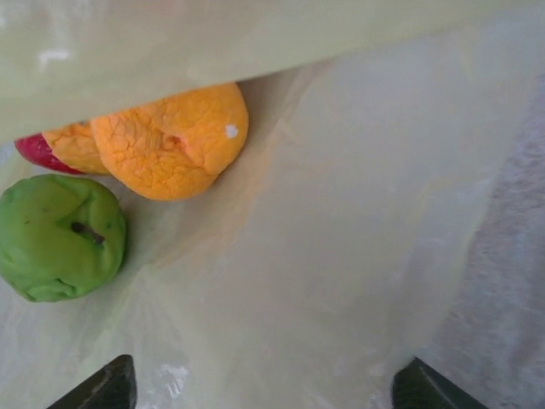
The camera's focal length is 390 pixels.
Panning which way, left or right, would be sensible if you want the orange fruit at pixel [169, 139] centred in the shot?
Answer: left
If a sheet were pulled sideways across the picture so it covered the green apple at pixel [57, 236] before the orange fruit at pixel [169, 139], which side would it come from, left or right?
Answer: left
